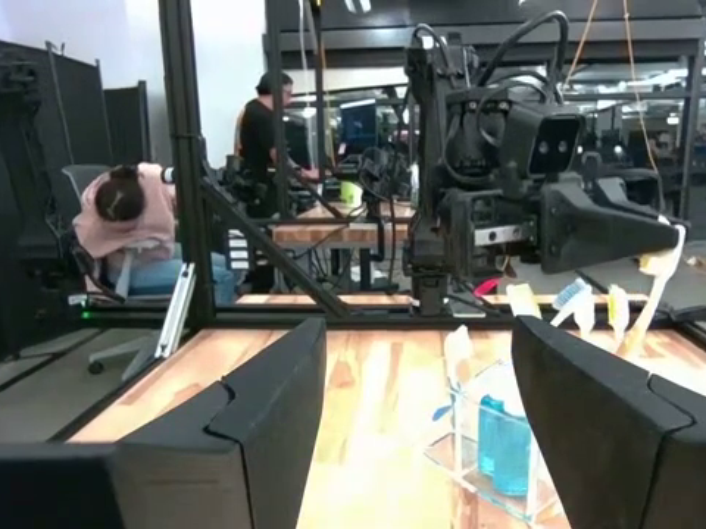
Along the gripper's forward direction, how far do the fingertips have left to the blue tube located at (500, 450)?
20.6 centimetres
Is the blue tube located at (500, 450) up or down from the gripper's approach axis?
down
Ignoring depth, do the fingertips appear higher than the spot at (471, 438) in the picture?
yes
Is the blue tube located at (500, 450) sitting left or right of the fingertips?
right
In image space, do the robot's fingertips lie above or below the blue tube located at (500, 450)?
above
